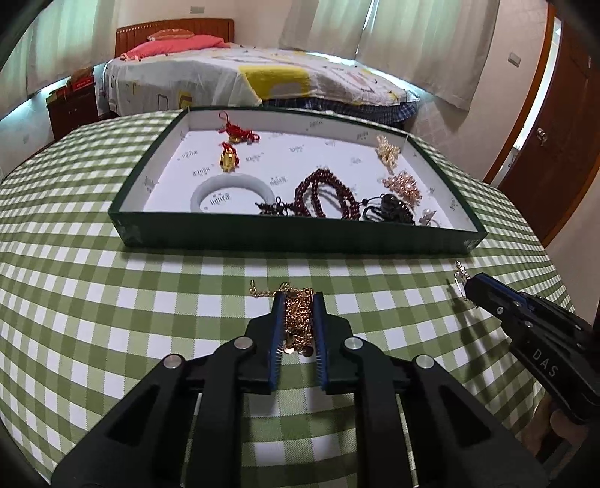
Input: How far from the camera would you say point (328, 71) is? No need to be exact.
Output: I'd estimate 73 centimeters.
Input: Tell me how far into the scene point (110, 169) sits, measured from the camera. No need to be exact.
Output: Depth: 19 centimeters.
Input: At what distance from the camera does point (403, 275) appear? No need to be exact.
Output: Point (403, 275) sits about 17 centimeters away.
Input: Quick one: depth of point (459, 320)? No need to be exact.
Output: I'd estimate 15 centimeters.
